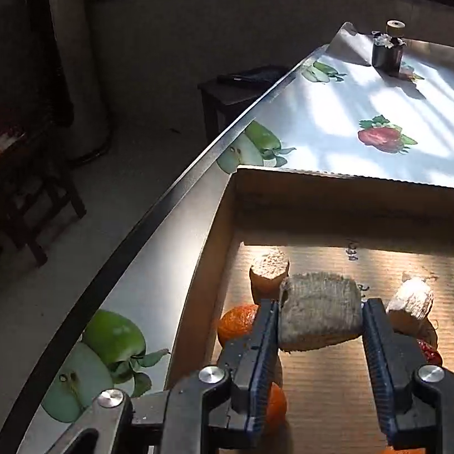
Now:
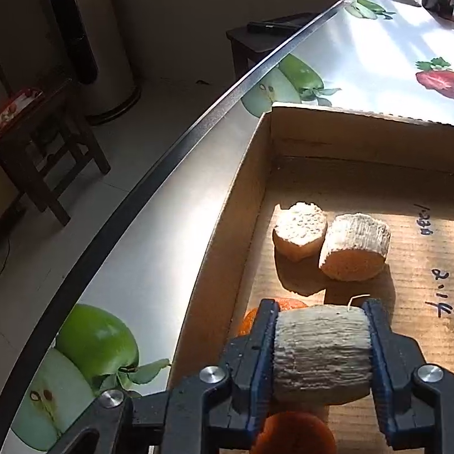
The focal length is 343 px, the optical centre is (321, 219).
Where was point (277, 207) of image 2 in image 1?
[242, 243]
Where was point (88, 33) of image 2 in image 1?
[67, 77]
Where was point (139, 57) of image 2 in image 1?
[114, 102]
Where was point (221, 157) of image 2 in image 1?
[201, 206]
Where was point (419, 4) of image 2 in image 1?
[369, 63]
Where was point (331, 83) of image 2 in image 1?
[288, 143]
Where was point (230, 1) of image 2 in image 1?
[202, 52]
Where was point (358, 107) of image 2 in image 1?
[307, 166]
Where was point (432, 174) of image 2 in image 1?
[361, 215]
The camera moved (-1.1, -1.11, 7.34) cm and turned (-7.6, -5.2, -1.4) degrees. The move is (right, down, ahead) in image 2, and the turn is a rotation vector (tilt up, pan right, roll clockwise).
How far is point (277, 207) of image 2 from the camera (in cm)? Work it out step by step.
Match in image 1: (242, 243)
Lens distortion: small
Without the rotation = (242, 243) rotated by (7.6, 5.2, 1.4) degrees = (274, 196)
Disparity in y = 196 - 207 = -11 px
Pixels from centre = 196 - 219 = -23 px
Depth = (focal length * move down - pixels from centre * move ahead) / disparity = (343 * (-1.11) - (-23) * 7.34) / (-11) = (-380.73 - (-168.82)) / (-11) = -211.91 / (-11) = 19.3 cm
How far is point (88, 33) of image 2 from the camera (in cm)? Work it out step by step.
Match in image 1: (67, 77)
Lens distortion: too large to triangulate
Depth ~ 112.9 cm
